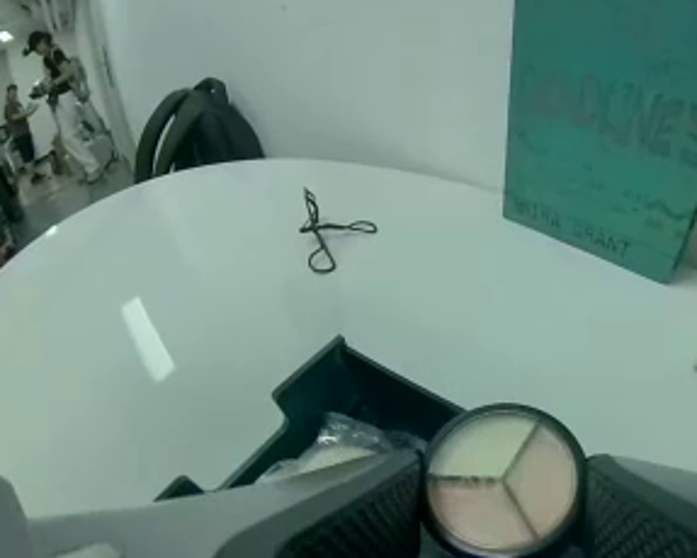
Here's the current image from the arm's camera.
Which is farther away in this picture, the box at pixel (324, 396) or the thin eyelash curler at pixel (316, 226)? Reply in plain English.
The thin eyelash curler is farther.

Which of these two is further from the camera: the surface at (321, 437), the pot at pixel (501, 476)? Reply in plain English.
I'd go with the surface at (321, 437).

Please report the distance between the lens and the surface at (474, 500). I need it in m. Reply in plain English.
0.086 metres from the camera.

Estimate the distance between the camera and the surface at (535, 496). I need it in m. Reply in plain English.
Maybe 0.079 metres.

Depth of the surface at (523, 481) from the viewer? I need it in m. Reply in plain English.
The depth is 0.082 metres.

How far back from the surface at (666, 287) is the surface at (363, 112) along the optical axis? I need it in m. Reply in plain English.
It's 0.291 metres deeper.

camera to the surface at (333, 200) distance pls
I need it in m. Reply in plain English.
0.434 metres, roughly.

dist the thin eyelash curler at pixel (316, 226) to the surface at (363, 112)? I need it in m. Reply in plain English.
0.222 metres

